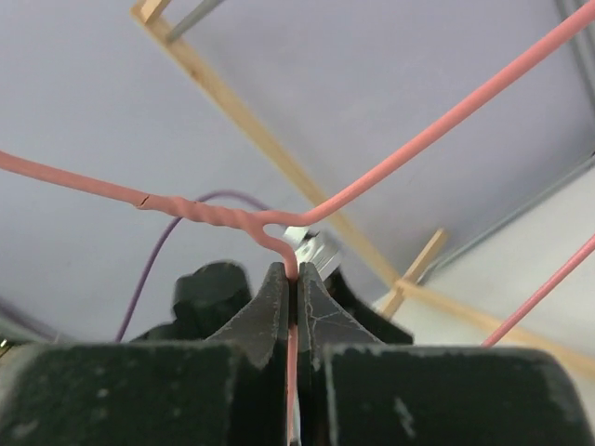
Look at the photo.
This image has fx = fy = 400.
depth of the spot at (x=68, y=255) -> Somewhere near 0.680 m.
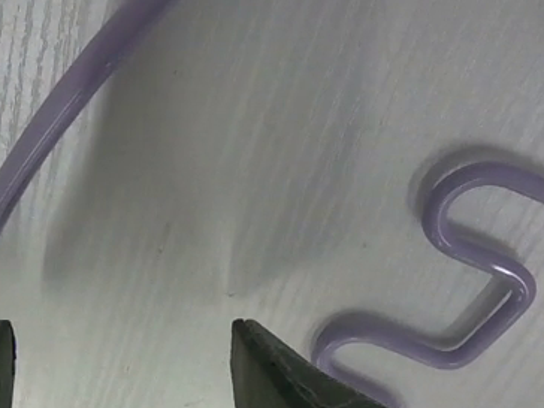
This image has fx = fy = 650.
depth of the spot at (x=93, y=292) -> Somewhere near 0.158 m.
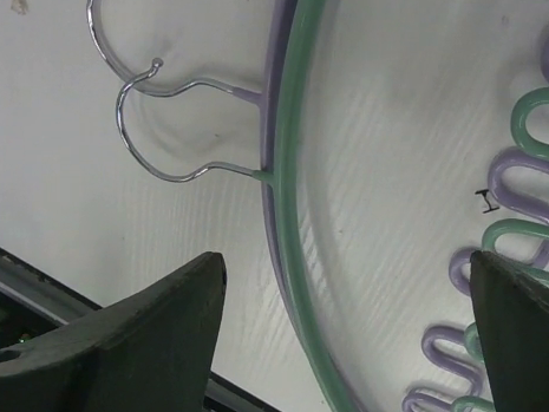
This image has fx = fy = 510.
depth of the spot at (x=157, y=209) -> Somewhere near 0.277 m.
